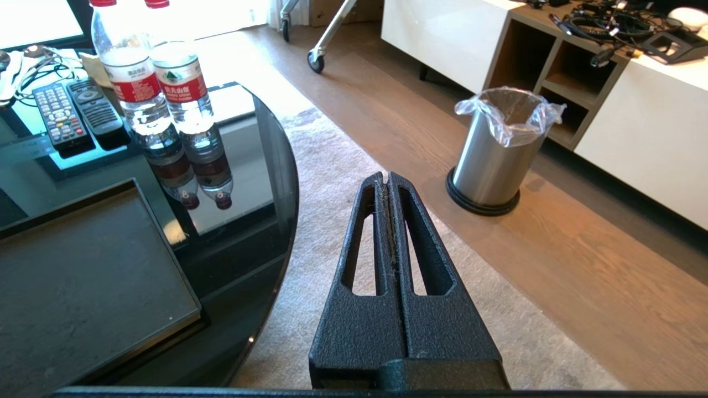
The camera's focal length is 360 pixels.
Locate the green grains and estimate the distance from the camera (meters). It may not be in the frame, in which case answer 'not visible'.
not visible

From this vantage point, how far off is the black tray near (93, 276)? Round it. It may not be in the frame, in which case answer 'not visible'.
About 0.40m

